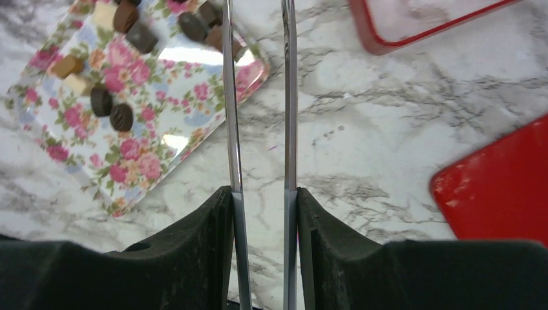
How far does the camera sit from the surface at (91, 11)? -> 32.8 cm
How far back from the lens is the surface at (329, 209)? -> 35.0 cm
The surface at (512, 106) is how far from the camera? -> 29.8 cm
If you measured from the camera, would the surface at (36, 217) or the surface at (445, 132) be closer? -> The surface at (445, 132)
What is the distance between the camera and the surface at (187, 145)? -> 35.1 cm
What's the z-distance of the surface at (371, 110) from the camera? -> 31.8 cm
